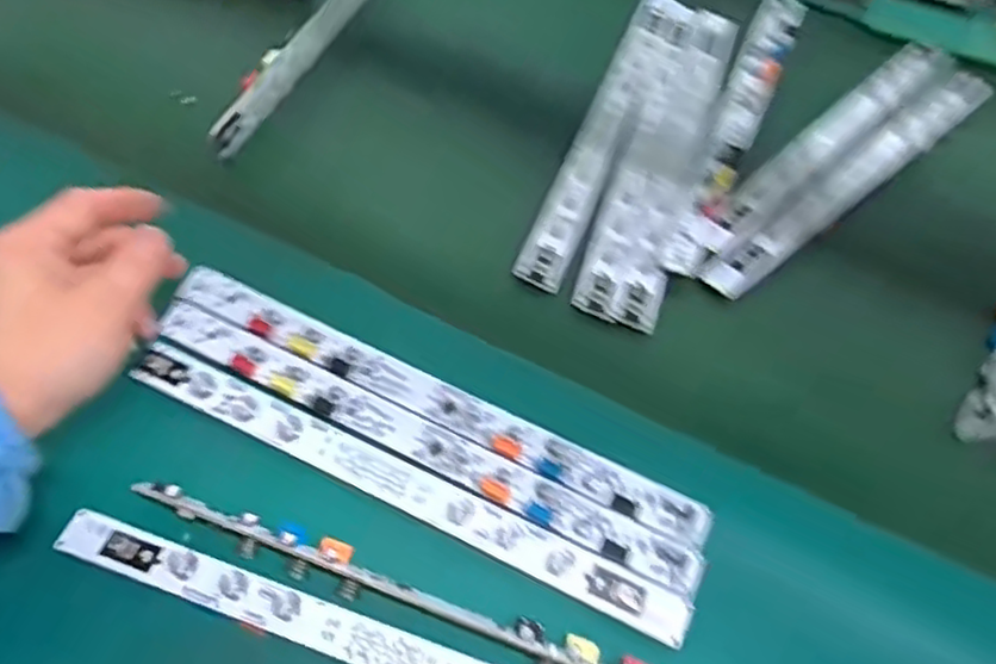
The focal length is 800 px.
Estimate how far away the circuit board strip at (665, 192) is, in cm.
51.1
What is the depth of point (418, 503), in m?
0.378
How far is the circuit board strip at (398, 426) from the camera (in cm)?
39.1
